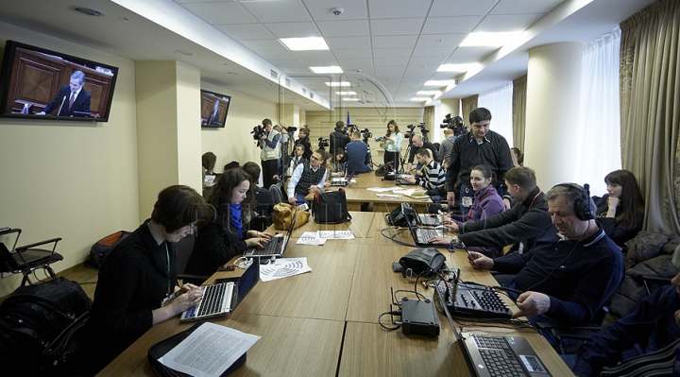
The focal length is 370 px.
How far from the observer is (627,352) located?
4.44ft

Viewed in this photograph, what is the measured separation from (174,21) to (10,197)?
2091 mm

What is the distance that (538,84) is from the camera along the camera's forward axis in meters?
4.47

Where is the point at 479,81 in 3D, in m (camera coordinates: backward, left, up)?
(-7.25, -2.74, 2.10)

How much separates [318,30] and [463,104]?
6.76 meters

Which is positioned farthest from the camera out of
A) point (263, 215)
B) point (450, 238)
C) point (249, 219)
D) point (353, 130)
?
point (353, 130)

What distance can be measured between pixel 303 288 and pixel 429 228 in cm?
131

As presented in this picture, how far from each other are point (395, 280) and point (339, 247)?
1.98 feet

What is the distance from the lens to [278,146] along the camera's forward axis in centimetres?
822

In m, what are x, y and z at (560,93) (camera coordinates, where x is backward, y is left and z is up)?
(-4.32, -2.58, 1.12)

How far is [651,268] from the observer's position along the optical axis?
2658mm

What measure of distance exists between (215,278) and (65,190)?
288cm

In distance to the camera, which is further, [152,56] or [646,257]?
[152,56]

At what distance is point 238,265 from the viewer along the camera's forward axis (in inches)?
76.4

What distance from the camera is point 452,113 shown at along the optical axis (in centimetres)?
1038

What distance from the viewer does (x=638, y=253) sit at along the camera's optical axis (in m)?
2.88

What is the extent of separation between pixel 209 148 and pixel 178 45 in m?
3.02

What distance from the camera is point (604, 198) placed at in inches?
146

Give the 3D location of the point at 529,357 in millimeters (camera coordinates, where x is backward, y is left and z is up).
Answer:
(-1097, -563, -503)

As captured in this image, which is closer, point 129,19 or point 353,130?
point 129,19

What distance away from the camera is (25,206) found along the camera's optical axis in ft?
10.7

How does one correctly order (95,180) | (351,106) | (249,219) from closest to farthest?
(249,219) < (95,180) < (351,106)

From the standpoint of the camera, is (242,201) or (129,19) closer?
(242,201)
